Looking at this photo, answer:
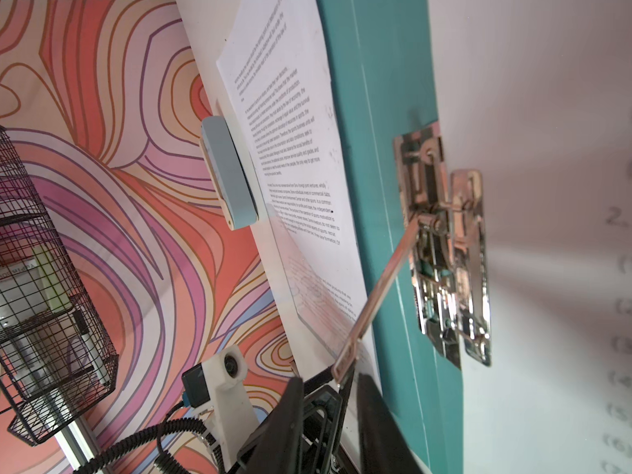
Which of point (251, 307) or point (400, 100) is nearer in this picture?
point (400, 100)

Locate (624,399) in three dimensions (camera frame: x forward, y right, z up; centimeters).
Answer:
(6.9, 8.0, -3.9)

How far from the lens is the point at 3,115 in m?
0.418

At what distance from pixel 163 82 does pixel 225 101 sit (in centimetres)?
21.9

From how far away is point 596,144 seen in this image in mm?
58

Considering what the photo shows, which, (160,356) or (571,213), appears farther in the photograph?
(160,356)

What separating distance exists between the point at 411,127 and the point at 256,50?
16.6 centimetres

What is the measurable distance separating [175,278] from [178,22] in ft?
1.407

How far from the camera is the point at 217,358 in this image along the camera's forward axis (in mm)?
246

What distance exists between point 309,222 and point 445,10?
16.6 cm

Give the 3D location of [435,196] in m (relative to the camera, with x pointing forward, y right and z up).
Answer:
(0.098, 0.043, 0.014)

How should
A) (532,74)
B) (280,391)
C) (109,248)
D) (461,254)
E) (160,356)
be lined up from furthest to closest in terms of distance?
(280,391)
(160,356)
(109,248)
(461,254)
(532,74)

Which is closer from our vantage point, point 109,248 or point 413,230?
point 413,230

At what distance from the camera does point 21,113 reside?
42.6 centimetres

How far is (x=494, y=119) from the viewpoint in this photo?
0.075 meters

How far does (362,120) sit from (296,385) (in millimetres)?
106

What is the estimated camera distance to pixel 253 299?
589mm

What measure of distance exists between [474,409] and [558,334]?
0.207 ft

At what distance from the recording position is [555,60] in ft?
0.195

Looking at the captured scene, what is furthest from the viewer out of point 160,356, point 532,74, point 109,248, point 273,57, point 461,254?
point 160,356

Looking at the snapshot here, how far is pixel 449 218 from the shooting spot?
96mm

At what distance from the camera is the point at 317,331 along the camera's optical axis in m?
0.325

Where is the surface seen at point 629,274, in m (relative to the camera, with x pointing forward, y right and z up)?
(0.060, 0.071, -0.008)
